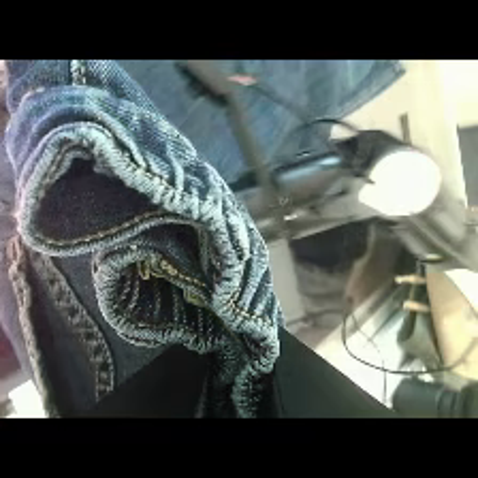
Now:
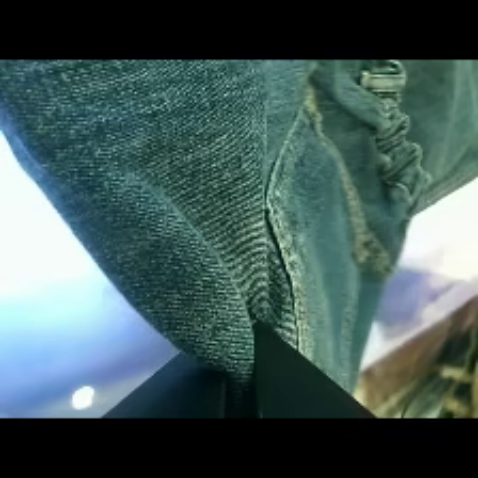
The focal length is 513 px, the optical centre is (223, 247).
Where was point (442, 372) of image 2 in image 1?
[399, 277]
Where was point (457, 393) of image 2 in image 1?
[419, 292]
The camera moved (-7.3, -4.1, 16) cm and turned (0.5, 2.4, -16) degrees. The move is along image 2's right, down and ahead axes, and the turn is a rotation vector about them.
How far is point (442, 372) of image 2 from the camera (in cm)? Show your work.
Same point in image 1: (399, 277)
Lens distortion: small
Corrected for the turn = (399, 277) rotated by (-0.5, -2.4, 16) degrees = (360, 325)
Parallax in x = 360 − 442 = -82 px
Pixels from centre = 360 − 223 = 137 px
Depth = (focal length × move right − pixels from centre × move ahead) / parallax = (513 × (-7.3) − 137 × 16) / (-82) = (-3744.9 − 2192) / (-82) = -5936.9 / (-82) = 72.4 cm
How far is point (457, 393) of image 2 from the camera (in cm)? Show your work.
Same point in image 1: (419, 292)
Lens distortion: small
Corrected for the turn = (419, 292) rotated by (-0.5, -2.4, 16) degrees = (375, 344)
Parallax in x = 375 − 457 = -82 px
Pixels from centre = 375 − 223 = 152 px
Depth = (focal length × move right − pixels from centre × move ahead) / parallax = (513 × (-7.3) − 152 × 16) / (-82) = (-3744.9 − 2432) / (-82) = -6176.9 / (-82) = 75.3 cm
